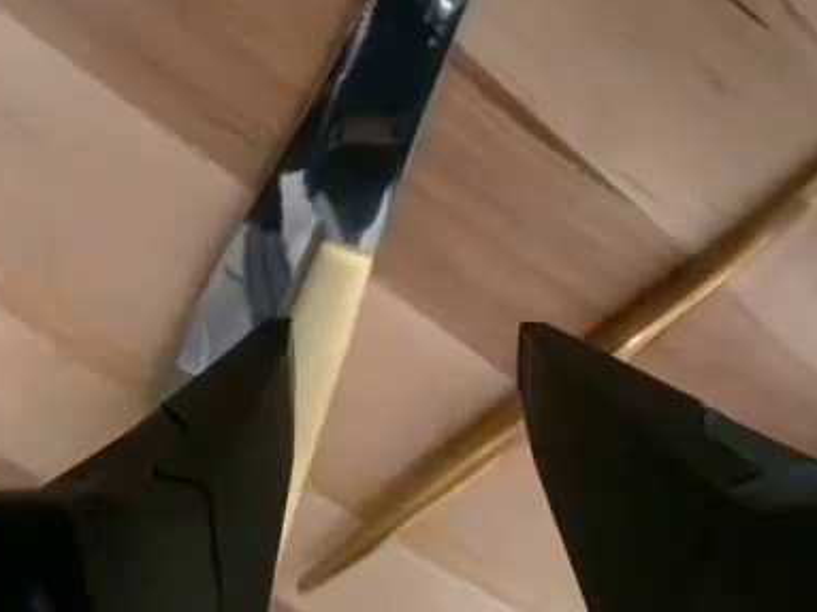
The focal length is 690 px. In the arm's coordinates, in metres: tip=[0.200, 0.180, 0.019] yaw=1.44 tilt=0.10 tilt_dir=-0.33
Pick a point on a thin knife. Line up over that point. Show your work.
Thin knife: at (295, 261)
Going straight down, the gripper lands at: (417, 261)
Offset right in the image ≈ -0.023 m
Offset up in the image ≈ 0.001 m
Image right, in the arm's axes = (cos(yaw), sin(yaw)) = (cos(1.44), sin(1.44)) = (0.130, 0.991)
Image up, in the arm's axes = (-sin(yaw), cos(yaw)) = (-0.991, 0.130)
Move = offset right · image right + offset up · image up = -0.023 · (0.130, 0.991) + 0.001 · (-0.991, 0.130) = (-0.004, -0.023) m
Target = tip + move = (0.200, 0.180) + (-0.004, -0.023) = (0.196, 0.157) m
Distance to move = √((-0.004)² + (-0.023)²) = 0.023 m
Lined up before moving (within 0.02 m)? 0.023 ≥ 0.02, so no
